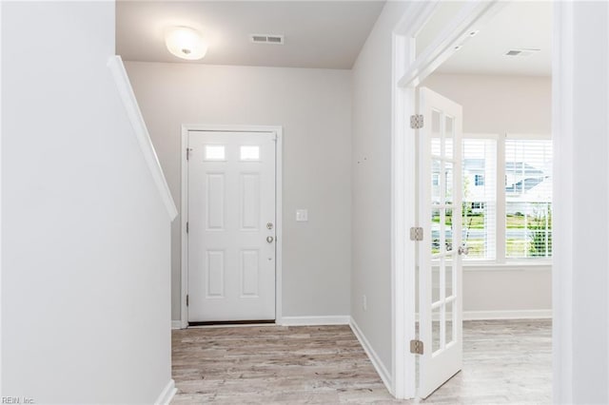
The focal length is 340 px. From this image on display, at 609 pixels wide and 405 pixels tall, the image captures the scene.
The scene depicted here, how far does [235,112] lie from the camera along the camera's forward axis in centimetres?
361

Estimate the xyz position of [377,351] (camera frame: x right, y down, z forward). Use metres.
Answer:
(0.56, 1.15, 2.60)

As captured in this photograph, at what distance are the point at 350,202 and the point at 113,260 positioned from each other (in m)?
2.60

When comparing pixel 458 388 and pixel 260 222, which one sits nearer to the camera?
pixel 458 388

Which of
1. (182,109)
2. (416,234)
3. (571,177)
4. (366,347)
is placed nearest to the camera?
(571,177)

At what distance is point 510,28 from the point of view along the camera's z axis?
278cm

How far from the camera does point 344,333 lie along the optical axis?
3.36 m

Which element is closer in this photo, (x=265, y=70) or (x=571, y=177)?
(x=571, y=177)

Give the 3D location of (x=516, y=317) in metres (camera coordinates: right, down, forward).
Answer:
(2.37, 1.28, 3.77)

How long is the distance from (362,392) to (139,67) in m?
3.63

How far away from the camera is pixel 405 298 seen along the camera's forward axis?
218cm

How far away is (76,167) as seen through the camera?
124cm

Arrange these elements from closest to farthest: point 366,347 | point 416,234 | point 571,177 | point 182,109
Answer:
1. point 571,177
2. point 416,234
3. point 366,347
4. point 182,109

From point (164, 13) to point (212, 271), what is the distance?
2400mm

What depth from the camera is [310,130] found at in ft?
12.0

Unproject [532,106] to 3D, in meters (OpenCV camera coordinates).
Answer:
(2.58, -1.09, 3.82)

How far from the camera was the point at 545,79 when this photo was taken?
3.79 m

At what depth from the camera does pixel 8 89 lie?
0.93m

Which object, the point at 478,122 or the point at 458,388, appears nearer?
the point at 458,388

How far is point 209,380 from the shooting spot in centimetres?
240

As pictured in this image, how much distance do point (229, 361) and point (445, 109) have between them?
255cm

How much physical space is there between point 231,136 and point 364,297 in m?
2.11

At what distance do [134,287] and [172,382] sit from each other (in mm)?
941
